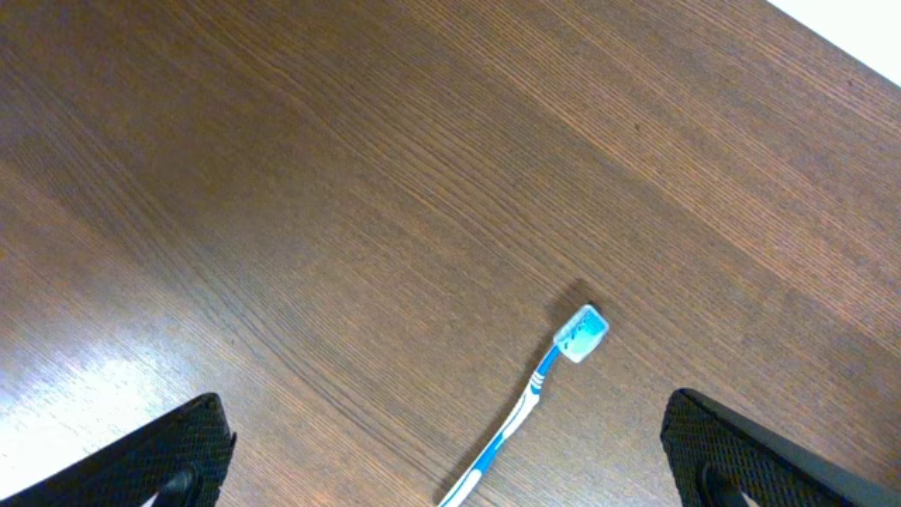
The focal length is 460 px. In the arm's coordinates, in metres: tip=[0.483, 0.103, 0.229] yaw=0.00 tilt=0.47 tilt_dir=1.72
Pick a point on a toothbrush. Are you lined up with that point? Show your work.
Toothbrush: pixel (580, 335)
Going straight down, the gripper lands at: (473, 305)
Error right in the picture ≈ 0.075 m
Error up in the picture ≈ -0.018 m
Picture right, in the arm's axes = (cos(yaw), sin(yaw)) = (cos(0.00), sin(0.00)) = (1.000, 0.000)
Picture up, in the arm's axes = (-sin(yaw), cos(yaw)) = (0.000, 1.000)
Move = error right × picture right + error up × picture up = 0.075 × (1.000, 0.000) + (-0.018) × (0.000, 1.000) = (0.075, -0.018) m
New position = tip + move = (0.483, 0.103) + (0.075, -0.018) = (0.558, 0.085) m
Length of the move = √(0.075² + (-0.018)²) = 0.077 m
Lined up (within 0.02 m)? 0.077 ≥ 0.02, so no
